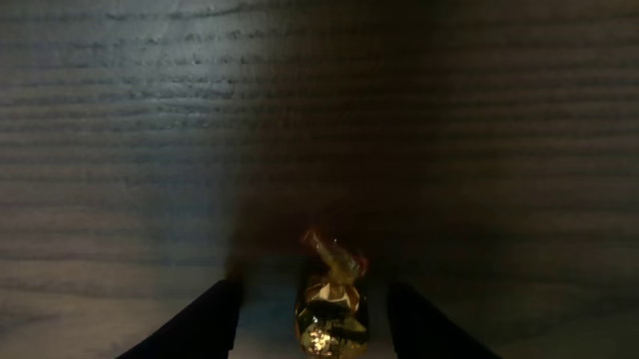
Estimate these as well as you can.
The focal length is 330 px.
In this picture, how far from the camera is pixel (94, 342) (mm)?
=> 105 millimeters.
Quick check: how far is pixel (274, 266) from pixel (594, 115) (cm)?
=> 9.3 centimeters.
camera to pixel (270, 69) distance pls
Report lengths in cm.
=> 7.7 centimeters.
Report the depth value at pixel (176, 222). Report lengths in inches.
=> 3.6 inches.
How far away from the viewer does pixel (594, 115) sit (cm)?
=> 8.1 centimeters.
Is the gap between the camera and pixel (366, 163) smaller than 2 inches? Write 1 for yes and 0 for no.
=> 0
